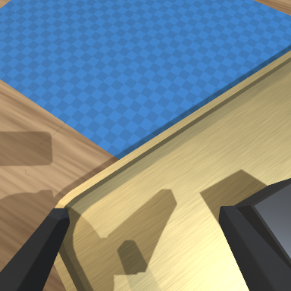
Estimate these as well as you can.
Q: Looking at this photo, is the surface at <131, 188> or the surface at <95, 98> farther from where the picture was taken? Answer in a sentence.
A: The more distant is the surface at <95, 98>.
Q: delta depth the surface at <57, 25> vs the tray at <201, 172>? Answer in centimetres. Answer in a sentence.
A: Depth difference is 5.4 cm.
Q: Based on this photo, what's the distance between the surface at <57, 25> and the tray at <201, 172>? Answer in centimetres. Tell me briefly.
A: Around 19.5 cm, point to point.
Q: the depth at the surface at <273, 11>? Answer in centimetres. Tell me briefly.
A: Estimated at 21.6 cm.
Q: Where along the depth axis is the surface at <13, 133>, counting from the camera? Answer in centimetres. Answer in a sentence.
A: I'd estimate 16.7 cm.
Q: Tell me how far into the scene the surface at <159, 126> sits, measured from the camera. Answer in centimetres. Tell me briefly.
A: About 17.0 cm.
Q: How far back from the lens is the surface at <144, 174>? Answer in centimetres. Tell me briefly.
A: Approximately 15.3 cm.
